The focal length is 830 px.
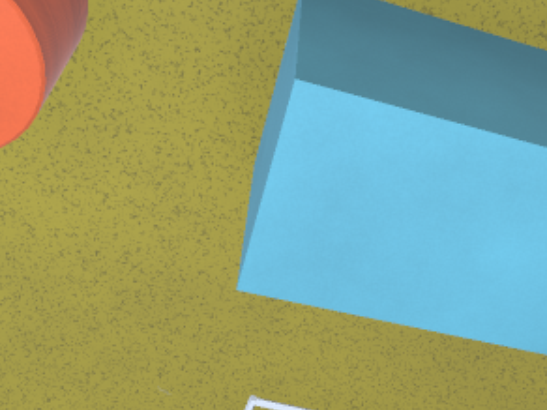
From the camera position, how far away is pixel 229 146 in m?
0.263

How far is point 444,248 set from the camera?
203 millimetres

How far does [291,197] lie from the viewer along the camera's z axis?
0.648 ft

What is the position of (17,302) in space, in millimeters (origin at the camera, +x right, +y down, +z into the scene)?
(-89, 35, 304)

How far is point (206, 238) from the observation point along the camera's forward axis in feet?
0.929

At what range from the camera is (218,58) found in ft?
0.808

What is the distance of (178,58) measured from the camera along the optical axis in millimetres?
247

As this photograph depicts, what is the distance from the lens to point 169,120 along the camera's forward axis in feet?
0.849

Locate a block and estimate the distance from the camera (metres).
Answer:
(450, 178), 0.192 metres

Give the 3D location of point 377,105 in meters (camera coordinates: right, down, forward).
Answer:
(0.023, -0.022, 0.182)

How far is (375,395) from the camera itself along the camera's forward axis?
323 mm
